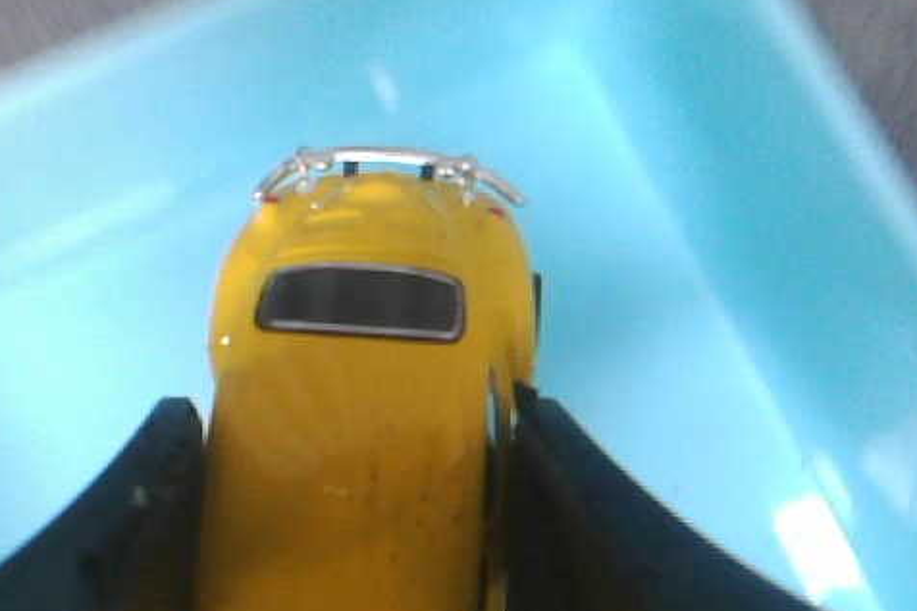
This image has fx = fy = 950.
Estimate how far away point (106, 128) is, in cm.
20.0
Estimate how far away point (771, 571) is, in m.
0.229
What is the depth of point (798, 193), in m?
0.186
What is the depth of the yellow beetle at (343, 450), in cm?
10.6
